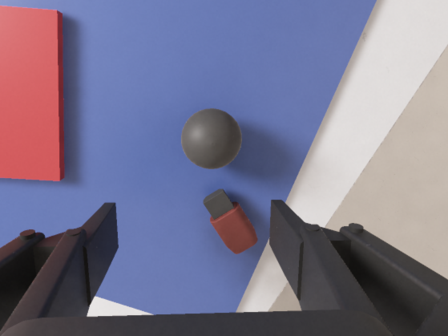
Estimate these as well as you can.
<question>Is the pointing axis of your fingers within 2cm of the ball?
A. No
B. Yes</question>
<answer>A</answer>
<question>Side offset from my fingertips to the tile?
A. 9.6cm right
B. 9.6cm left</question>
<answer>B</answer>
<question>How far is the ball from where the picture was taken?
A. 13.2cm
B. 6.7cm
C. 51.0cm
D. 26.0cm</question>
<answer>A</answer>
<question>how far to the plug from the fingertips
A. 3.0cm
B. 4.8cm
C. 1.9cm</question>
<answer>A</answer>
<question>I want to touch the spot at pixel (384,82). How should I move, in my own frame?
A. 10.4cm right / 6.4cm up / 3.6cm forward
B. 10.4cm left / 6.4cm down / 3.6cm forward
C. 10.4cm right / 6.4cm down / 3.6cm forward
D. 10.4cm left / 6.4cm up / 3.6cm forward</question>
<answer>A</answer>
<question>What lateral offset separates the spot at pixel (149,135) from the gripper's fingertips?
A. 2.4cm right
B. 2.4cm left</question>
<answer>B</answer>
